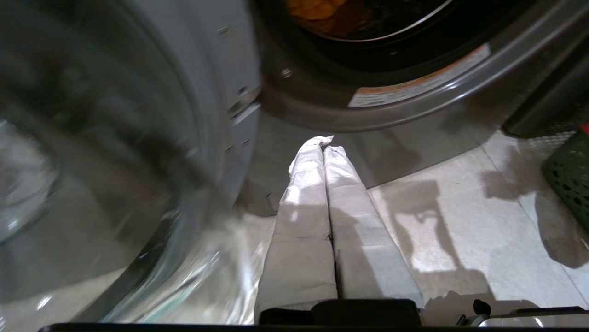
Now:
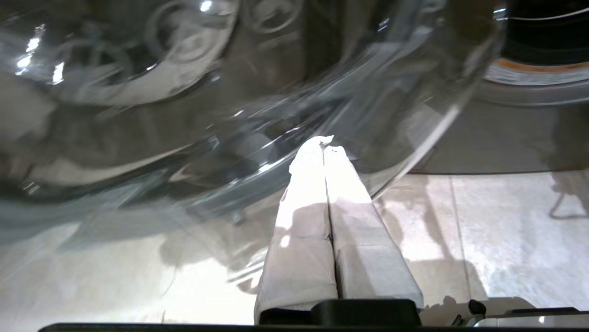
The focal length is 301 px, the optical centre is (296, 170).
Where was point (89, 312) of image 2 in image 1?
out of view
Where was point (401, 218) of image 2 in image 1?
hidden
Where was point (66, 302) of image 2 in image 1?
out of view
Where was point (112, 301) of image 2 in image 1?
out of view
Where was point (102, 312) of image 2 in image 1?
out of view
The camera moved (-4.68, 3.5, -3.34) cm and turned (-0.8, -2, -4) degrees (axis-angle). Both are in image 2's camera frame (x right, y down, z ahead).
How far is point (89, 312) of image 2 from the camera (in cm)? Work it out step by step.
In image 1: out of view, so can't triangulate
Depth by eye ~ 63.8 cm
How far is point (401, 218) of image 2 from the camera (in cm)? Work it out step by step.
In image 1: hidden, so can't triangulate
Depth by eye ~ 72.5 cm
